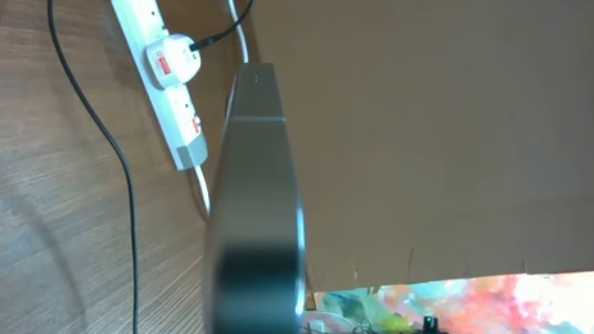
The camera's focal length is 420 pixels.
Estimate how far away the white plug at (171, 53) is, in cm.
42.0
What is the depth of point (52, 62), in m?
0.352
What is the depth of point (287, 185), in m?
0.058
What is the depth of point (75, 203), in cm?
35.7
